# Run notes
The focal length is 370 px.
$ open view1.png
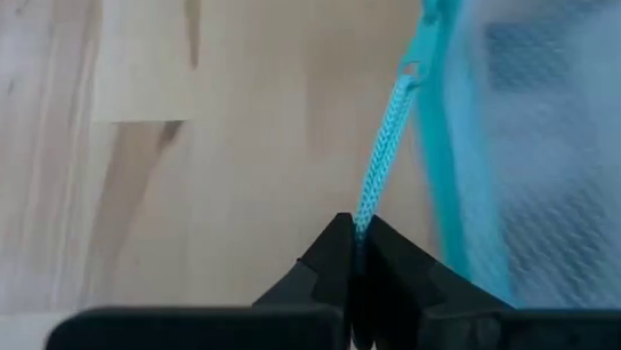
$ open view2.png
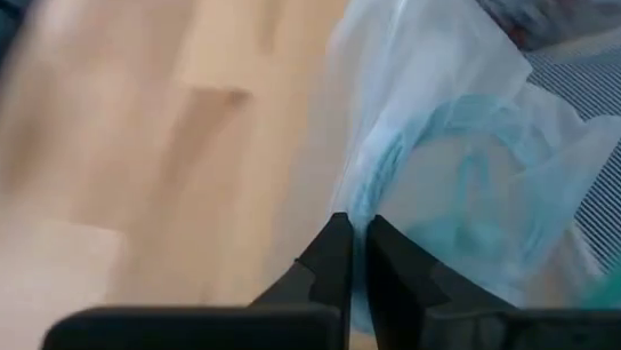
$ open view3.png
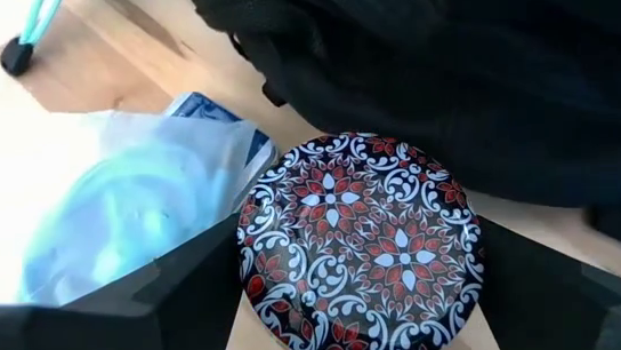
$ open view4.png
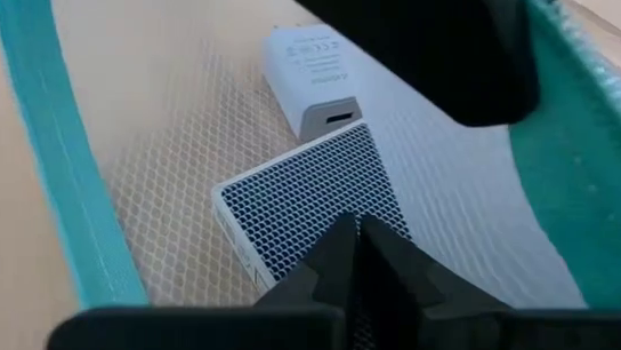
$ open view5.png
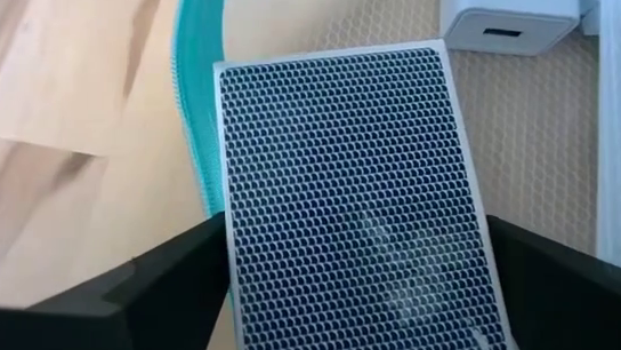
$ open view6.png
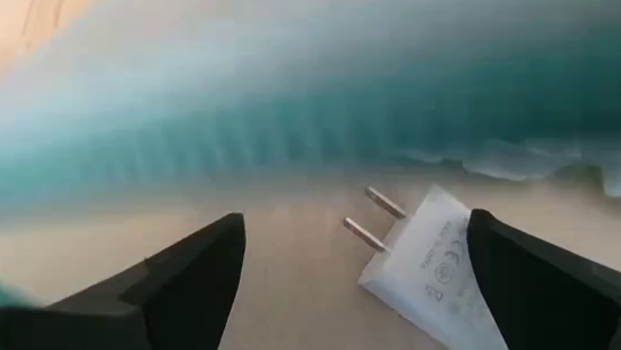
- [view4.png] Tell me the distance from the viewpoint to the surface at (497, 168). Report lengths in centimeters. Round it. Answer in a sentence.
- It's roughly 14 centimetres from the lens.
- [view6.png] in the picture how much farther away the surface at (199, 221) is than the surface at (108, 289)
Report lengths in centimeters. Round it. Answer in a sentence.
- I'd say 6 centimetres.
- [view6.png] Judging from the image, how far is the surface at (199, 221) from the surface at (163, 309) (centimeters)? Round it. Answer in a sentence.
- My estimate is 6 centimetres.
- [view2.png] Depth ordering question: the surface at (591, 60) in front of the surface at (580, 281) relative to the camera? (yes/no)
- no
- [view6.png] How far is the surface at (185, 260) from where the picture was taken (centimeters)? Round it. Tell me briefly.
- 7 centimetres from the camera.
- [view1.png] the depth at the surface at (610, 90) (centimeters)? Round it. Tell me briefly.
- Depth: 13 centimetres.
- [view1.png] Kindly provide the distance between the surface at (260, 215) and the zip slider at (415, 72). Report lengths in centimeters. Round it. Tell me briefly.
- Somewhere around 8 centimetres.
